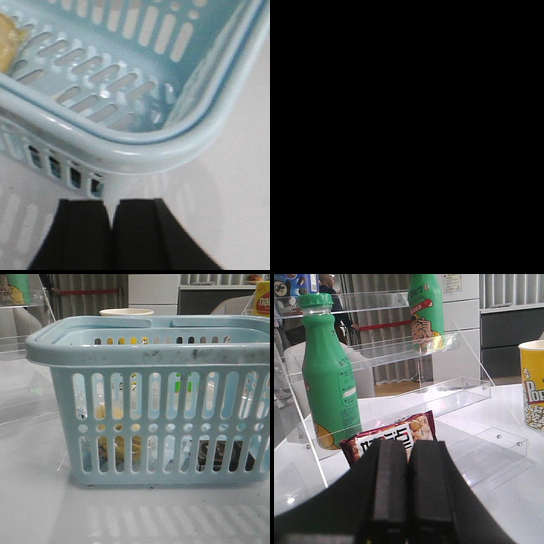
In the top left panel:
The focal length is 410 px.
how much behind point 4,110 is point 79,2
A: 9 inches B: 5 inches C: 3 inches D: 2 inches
A
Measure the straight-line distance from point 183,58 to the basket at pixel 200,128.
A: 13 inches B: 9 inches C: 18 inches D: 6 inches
B
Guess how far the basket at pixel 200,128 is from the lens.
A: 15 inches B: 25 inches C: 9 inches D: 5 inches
C
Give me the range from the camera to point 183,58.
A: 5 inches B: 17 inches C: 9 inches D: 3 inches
B
